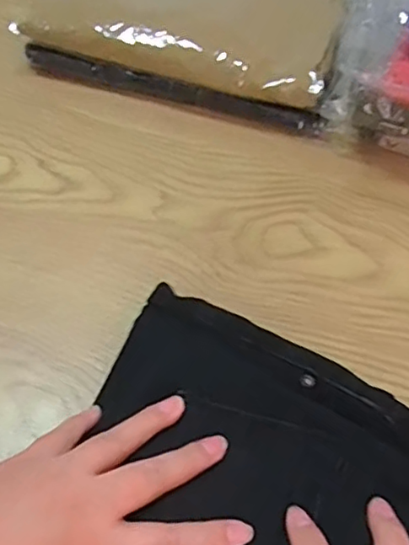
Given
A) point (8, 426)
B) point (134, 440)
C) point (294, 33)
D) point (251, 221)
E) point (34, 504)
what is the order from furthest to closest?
point (294, 33), point (251, 221), point (8, 426), point (134, 440), point (34, 504)

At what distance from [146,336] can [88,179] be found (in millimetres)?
170

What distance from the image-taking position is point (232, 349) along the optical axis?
35.2 centimetres

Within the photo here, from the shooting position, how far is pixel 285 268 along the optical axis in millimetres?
438

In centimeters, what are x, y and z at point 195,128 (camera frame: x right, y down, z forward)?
(-0.8, -12.5, 51.0)

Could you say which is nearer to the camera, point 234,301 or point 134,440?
point 134,440

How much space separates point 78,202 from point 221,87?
6.05 inches

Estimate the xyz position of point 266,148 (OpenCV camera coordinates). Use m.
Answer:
(0.053, -0.105, 0.502)

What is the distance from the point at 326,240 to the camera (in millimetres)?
456

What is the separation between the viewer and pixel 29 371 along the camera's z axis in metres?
0.38

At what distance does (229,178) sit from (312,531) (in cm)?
28.1

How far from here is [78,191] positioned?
1.520 ft

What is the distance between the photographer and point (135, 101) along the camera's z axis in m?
0.52

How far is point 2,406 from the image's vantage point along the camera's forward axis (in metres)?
0.37

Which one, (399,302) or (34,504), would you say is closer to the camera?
(34,504)

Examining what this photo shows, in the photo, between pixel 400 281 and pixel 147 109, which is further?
pixel 147 109

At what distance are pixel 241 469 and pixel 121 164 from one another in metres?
0.27

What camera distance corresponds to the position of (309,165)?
0.50 m

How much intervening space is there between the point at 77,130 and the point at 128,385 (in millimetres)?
251

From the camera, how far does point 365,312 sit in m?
0.43

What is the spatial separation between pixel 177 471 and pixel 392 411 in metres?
0.13

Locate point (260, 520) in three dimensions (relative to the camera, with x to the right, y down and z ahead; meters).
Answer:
(0.028, 0.124, 0.300)

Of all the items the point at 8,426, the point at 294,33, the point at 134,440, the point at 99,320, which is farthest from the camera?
the point at 294,33
